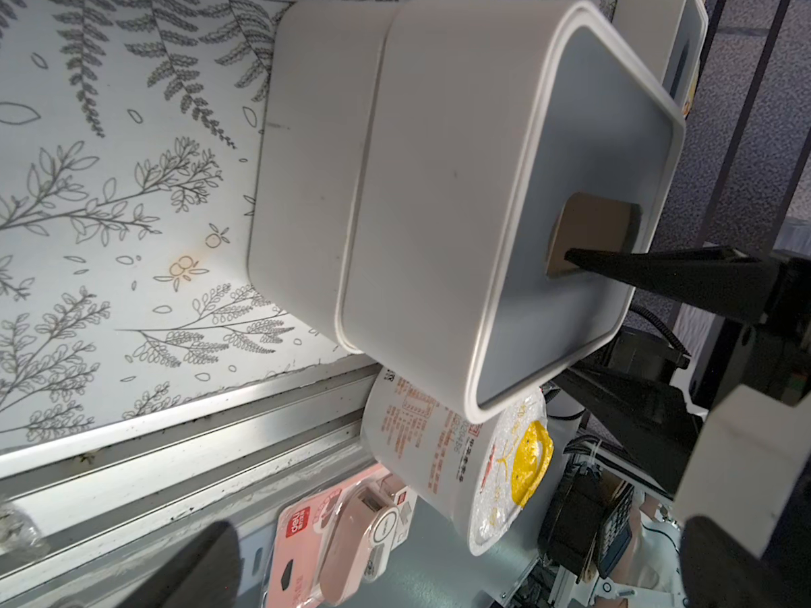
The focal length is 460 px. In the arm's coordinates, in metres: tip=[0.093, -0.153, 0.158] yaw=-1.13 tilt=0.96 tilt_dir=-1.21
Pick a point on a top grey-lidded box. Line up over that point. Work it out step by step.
Top grey-lidded box: at (449, 193)
Going straight down, the gripper lands at: (134, 307)
Gap right in the picture: about 0.056 m
Gap up in the picture: about 0.044 m
Picture right, in the arm's axes = (cos(yaw), sin(yaw)) = (cos(-1.13), sin(-1.13)) = (0.427, -0.904)
Picture up, in the arm's axes = (-sin(yaw), cos(yaw)) = (0.904, 0.427)
Move = gap right * picture right + gap up * picture up = 0.056 * (0.427, -0.904) + 0.044 * (0.904, 0.427) = (0.064, -0.032) m
New position = tip + move = (0.093, -0.153) + (0.064, -0.032) = (0.157, -0.185) m
Distance to move = sqrt(0.064^2 + (-0.032)^2) = 0.072 m
Lined up before moving (within 0.02 m)? 0.072 >= 0.02, so no
